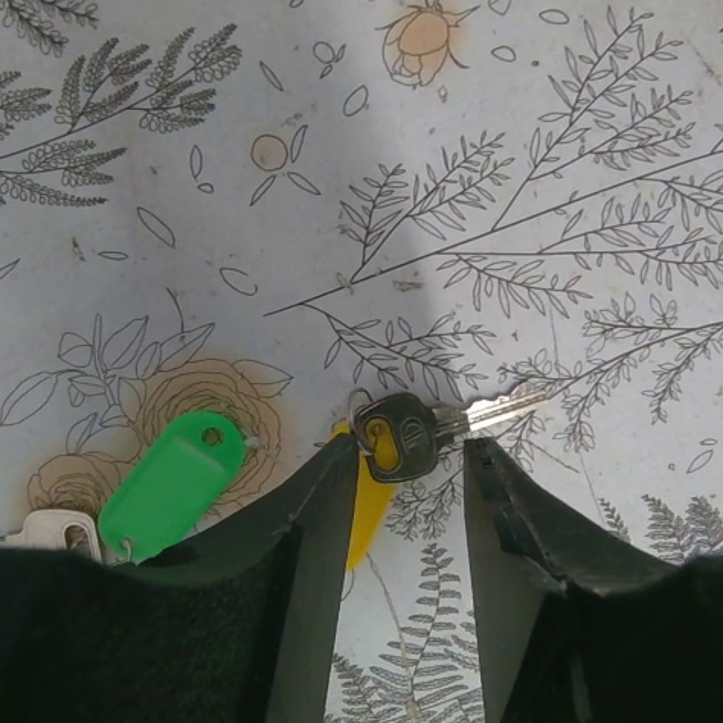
- the green key at pixel (196, 456) breadth: 2.2cm
- line length the green key at pixel (196, 456) to the yellow key at pixel (375, 494): 5.0cm
- the green key at pixel (196, 456) z-depth: 15.9cm
